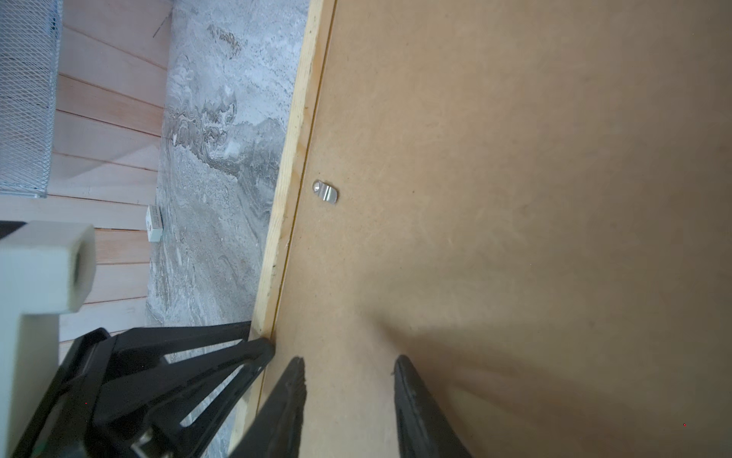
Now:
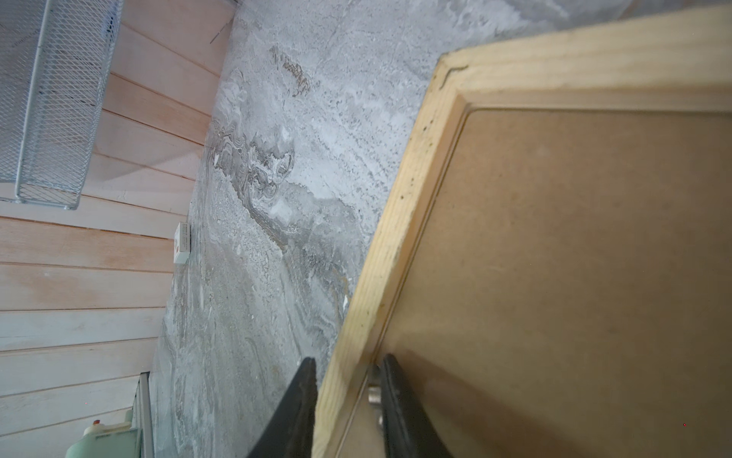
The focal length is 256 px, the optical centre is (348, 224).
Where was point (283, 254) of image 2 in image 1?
[237, 179]
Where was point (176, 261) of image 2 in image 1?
[151, 240]
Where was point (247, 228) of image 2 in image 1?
[209, 177]
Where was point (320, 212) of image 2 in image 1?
[258, 133]
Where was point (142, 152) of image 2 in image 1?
[101, 148]
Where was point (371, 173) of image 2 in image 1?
[285, 90]
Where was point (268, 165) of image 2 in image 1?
[218, 120]
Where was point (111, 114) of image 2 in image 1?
[64, 114]
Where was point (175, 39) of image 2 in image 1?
[118, 36]
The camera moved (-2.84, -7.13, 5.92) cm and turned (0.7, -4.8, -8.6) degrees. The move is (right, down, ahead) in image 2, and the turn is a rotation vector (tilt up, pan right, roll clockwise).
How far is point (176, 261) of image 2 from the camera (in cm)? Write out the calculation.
Match in image 1: (151, 240)
Lens distortion: small
Corrected for the turn = (151, 240) rotated by (-0.7, 4.8, 8.6) degrees = (183, 216)
Disparity in y = 216 − 261 = -45 px
Pixels from centre = 216 − 224 = -8 px
Depth = (focal length × move down − pixels from centre × move ahead) / disparity = (256 × (-7.13) − (-8) × 5.92) / (-45) = (-1825.28 − (-47.36)) / (-45) = -1777.92 / (-45) = 39.5 cm
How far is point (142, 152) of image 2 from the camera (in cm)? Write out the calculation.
Match in image 1: (101, 148)
Lens distortion: small
Corrected for the turn = (101, 148) rotated by (-0.7, 4.8, 8.6) degrees = (153, 125)
Disparity in y = 125 − 152 = -27 px
Pixels from centre = 125 − 224 = -99 px
Depth = (focal length × move down − pixels from centre × move ahead) / disparity = (256 × (-7.13) − (-99) × 5.92) / (-27) = (-1825.28 − (-586.08)) / (-27) = -1239.2 / (-27) = 45.9 cm
